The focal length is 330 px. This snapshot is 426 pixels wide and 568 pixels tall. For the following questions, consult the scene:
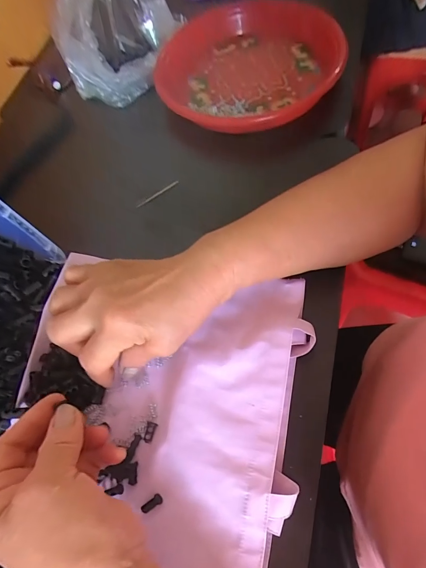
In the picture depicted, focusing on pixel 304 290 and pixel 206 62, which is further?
pixel 206 62

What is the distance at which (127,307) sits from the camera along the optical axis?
23.3 cm

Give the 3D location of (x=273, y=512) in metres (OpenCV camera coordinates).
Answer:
(0.042, 0.160, 0.197)

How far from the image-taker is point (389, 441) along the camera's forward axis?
0.776ft

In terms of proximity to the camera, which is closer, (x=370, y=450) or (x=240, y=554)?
(x=240, y=554)

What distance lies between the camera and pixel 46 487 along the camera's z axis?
172 millimetres

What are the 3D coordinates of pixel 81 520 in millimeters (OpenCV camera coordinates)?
(-70, 128, 165)

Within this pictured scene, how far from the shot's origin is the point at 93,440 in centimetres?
23.9

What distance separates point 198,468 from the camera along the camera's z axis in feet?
0.742

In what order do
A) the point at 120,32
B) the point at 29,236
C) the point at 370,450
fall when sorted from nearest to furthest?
the point at 370,450 → the point at 29,236 → the point at 120,32

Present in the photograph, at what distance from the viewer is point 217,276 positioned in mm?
256

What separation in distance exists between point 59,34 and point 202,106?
6.55 inches

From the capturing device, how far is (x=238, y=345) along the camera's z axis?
0.272m

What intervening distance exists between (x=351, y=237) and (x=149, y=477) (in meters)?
0.258

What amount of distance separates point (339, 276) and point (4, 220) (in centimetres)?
31.0

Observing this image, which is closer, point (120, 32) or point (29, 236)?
point (29, 236)

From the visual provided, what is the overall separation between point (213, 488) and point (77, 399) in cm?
14.7

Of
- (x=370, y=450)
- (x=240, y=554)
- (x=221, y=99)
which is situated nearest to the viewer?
(x=240, y=554)

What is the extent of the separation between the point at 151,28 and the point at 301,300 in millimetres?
424

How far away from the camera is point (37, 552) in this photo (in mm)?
156

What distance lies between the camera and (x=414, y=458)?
0.202 metres

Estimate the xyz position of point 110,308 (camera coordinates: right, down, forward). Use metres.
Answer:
(-0.066, 0.020, 0.231)

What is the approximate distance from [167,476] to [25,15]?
668 millimetres
